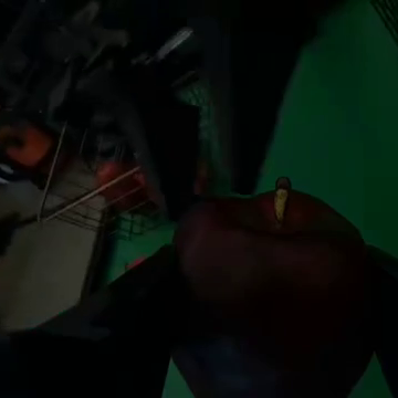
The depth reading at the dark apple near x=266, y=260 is eighty-one millimetres.
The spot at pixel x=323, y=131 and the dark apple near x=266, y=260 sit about three hundred fifty-five millimetres from each other.
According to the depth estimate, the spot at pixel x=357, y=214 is three hundred twenty-three millimetres from the camera.
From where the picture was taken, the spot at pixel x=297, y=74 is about four hundred seventy-five millimetres away.
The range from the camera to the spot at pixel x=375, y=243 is three hundred millimetres.
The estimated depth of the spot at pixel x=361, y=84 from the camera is three hundred ninety-three millimetres.
